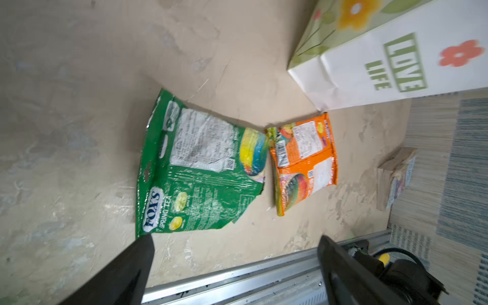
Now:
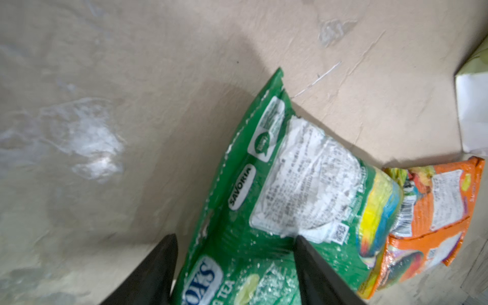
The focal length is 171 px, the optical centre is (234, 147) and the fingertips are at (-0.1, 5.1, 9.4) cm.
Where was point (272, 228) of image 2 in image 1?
[185, 164]
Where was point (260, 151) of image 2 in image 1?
[168, 127]
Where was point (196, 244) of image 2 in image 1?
[146, 181]
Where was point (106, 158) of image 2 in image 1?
[86, 150]
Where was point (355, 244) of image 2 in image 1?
[241, 169]
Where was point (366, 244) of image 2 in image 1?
[248, 167]
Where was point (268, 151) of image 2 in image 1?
[171, 126]
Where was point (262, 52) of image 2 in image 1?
[162, 82]
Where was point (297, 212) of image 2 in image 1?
[197, 154]
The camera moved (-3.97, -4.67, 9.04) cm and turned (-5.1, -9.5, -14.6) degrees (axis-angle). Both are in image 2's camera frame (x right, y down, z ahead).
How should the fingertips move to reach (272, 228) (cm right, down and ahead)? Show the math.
In image 1: (185, 164)
Lens distortion: small
Corrected for the turn = (185, 164) rotated by (5.1, 9.5, 14.6) degrees = (214, 140)
Disparity in y = 140 - 228 = -88 px
Pixels from centre = 140 - 147 = -7 px
Depth = (focal length · move down - pixels from centre · move ahead) / disparity = (171 · (-4.67) - (-7) · 9.04) / (-88) = (-798.57 - (-63.28)) / (-88) = -735.29 / (-88) = 8.4 cm
Right of the camera ≈ 1.8 cm
Down from the camera ≈ 3.7 cm
From the fingertips = (right, down, depth) - fingertips = (1.8, 3.7, 8.4) - (-0.1, 5.1, 9.4) = (1.9, -1.4, -1.0) cm
Would the fingertips close on that exact spot? maybe
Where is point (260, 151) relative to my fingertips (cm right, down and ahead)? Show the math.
In image 1: (168, 127)
Lens distortion: small
Corrected for the turn = (168, 127) rotated by (5.1, 9.5, 14.6) degrees = (206, 101)
Disparity in x = 206 - 260 = -54 px
Pixels from centre = 206 - 234 = -28 px
Depth = (focal length · move right - pixels from centre · move ahead) / disparity = (171 · (-3.97) - (-28) · 9.04) / (-54) = (-678.87 - (-253.12)) / (-54) = -425.75 / (-54) = 7.9 cm
Right of the camera = (x - centre x) · depth / focal length = (260 - 234) · 7.9 / 171 = 1.2 cm
Down from the camera = (y - centre y) · depth / focal length = (151 - 147) · 7.9 / 171 = 0.2 cm
From the fingertips = (right, down, depth) - fingertips = (1.2, 0.2, 7.9) - (-0.1, 5.1, 9.4) = (1.3, -4.9, -1.5) cm
Would the fingertips close on that exact spot? no
